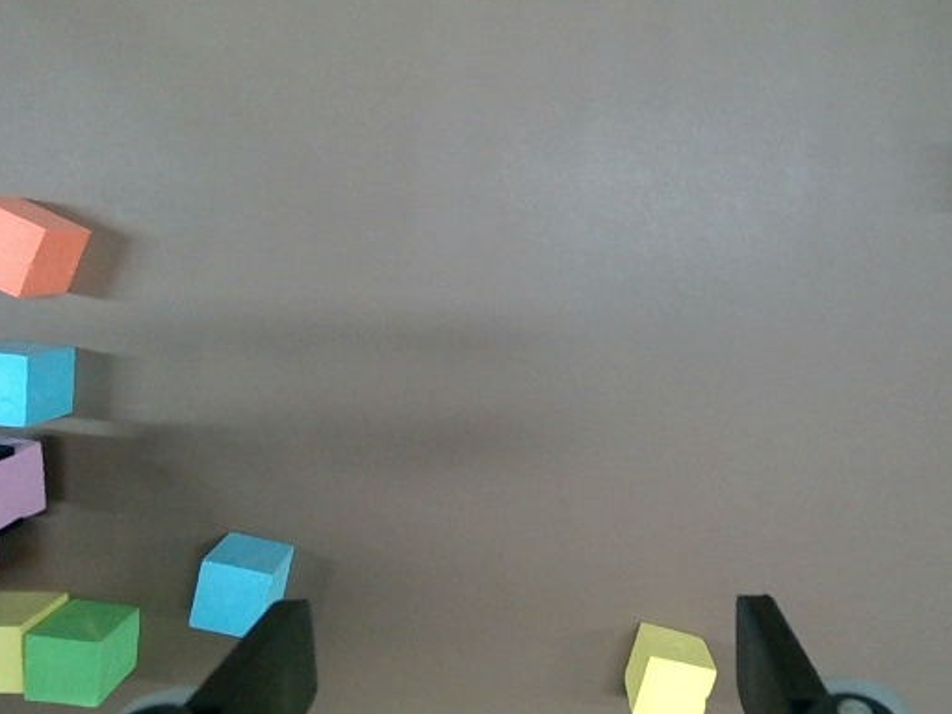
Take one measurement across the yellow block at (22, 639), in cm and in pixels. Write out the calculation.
Actual size ≈ 8.4 cm
Edges: (22, 592), (22, 692)
Size in pixels = 692 − 592 = 100 px
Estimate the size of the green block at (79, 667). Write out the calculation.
Actual size ≈ 8.3 cm
Edges: (76, 703), (86, 601)
Size in pixels = √((86 − 76)² + (703 − 601)²) = 102 px
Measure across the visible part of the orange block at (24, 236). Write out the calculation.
Actual size ≈ 7.1 cm
Edges: (3, 290), (36, 207)
Size in pixels = √((36 − 3)² + (290 − 207)²) = 89 px
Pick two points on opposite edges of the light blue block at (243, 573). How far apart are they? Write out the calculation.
Actual size ≈ 8.2 cm
Edges: (231, 635), (251, 537)
Size in pixels = √((251 − 231)² + (635 − 537)²) = 100 px
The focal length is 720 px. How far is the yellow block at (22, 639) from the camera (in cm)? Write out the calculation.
Depth = focal length × actual size ÷ size in pixels = 720 × 8.4 ÷ 100 = 60.5 cm
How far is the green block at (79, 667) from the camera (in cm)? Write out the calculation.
Depth = focal length × actual size ÷ size in pixels = 720 × 8.3 ÷ 102 = 58.6 cm
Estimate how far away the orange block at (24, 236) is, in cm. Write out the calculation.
Depth = focal length × actual size ÷ size in pixels = 720 × 7.1 ÷ 89 = 57.4 cm
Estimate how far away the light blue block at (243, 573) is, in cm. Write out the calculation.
Depth = focal length × actual size ÷ size in pixels = 720 × 8.2 ÷ 100 = 59.0 cm
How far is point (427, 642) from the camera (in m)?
0.671
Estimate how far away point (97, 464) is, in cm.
63.4
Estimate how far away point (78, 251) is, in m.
0.603
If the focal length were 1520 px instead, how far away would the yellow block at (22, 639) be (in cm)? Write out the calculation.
Depth = focal length × actual size ÷ size in pixels = 1520 × 8.4 ÷ 100 = 127.7 cm
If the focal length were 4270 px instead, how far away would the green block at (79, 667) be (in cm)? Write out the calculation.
Depth = focal length × actual size ÷ size in pixels = 4270 × 8.3 ÷ 102 = 347.5 cm
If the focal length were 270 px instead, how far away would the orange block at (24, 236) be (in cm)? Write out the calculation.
Depth = focal length × actual size ÷ size in pixels = 270 × 7.1 ÷ 89 = 21.5 cm
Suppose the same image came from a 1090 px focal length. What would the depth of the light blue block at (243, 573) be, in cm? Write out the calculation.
Depth = focal length × actual size ÷ size in pixels = 1090 × 8.2 ÷ 100 = 89.4 cm
